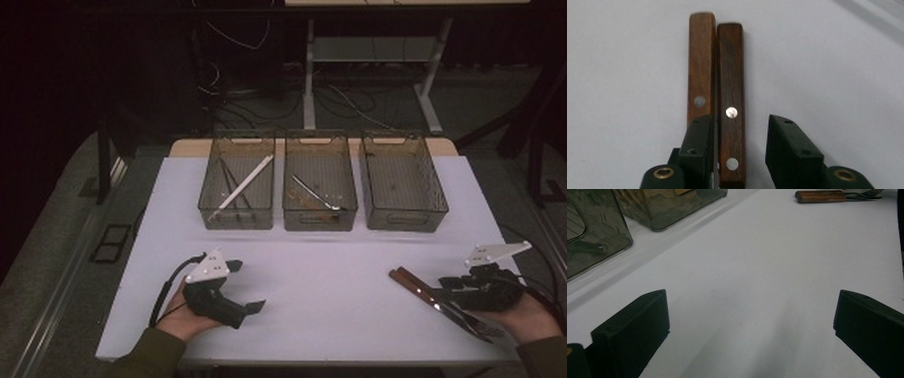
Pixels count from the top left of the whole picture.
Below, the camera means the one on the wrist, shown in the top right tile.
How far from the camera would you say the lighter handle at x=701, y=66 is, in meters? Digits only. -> 0.136
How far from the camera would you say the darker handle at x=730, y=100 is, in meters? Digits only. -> 0.127
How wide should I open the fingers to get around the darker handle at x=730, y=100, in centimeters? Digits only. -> 1.2
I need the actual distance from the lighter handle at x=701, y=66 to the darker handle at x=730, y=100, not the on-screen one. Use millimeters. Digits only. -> 27
